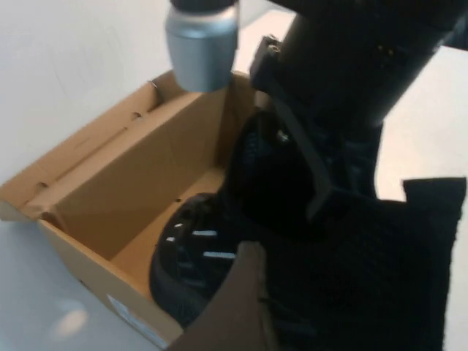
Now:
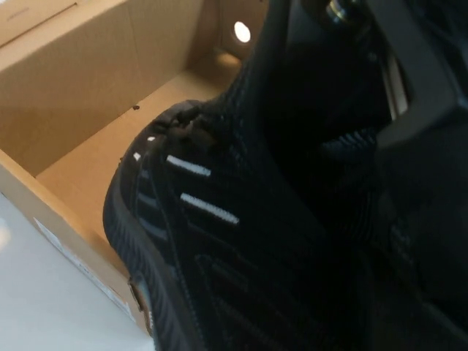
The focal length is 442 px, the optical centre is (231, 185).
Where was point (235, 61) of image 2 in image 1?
hidden
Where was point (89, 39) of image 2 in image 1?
[139, 155]
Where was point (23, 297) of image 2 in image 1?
out of view
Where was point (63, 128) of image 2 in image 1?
[124, 224]
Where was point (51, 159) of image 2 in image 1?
[116, 250]
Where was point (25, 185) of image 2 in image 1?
[104, 265]
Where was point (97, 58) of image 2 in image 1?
[146, 167]
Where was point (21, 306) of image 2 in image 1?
out of view
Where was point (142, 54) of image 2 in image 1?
[179, 159]
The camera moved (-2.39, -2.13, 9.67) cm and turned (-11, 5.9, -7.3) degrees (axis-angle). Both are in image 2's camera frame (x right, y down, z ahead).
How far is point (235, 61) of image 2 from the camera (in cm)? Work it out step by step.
Same point in image 1: hidden, so can't triangulate
Estimated depth: about 52.9 cm
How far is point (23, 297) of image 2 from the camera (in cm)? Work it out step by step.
Same point in image 1: out of view, so can't triangulate
Estimated depth: about 38.6 cm
